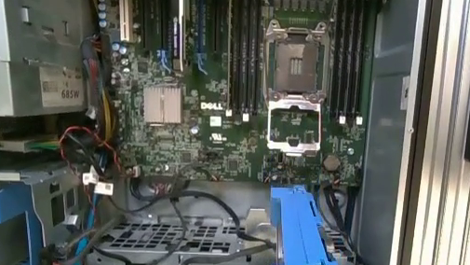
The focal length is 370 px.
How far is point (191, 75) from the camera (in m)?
0.445
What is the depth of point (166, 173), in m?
0.472
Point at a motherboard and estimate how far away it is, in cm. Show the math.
Pixel: (240, 48)
Edges: (109, 66), (372, 66)
Span in pixels = 372 − 109 = 263 px
True span ≈ 31.8 cm
Depth = focal length × true span / span in pixels = 370 × 31.8 / 263 = 44.7 cm
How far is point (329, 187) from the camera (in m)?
0.492
